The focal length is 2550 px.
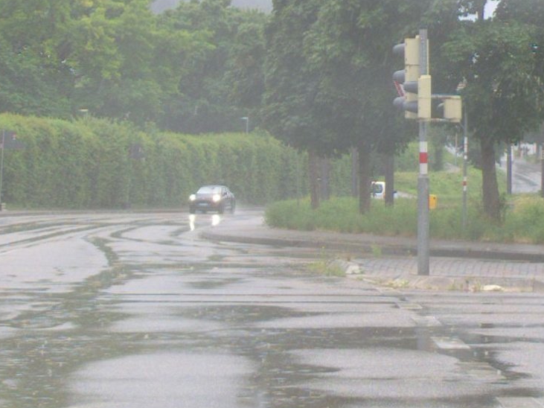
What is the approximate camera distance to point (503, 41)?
51919 mm

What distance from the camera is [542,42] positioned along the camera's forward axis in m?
51.8

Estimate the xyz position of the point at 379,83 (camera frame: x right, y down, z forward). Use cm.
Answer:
(227, -255, 5421)

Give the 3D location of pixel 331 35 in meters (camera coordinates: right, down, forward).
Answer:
(1.27, -3.56, 54.34)

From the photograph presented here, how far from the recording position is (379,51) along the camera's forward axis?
5290cm

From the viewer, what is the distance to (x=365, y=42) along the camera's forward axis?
5289cm

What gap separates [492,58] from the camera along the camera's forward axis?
171ft

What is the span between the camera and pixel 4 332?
2241 centimetres

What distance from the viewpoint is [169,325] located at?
2371cm

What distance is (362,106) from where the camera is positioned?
63.5 meters

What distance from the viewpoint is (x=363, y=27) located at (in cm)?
5296
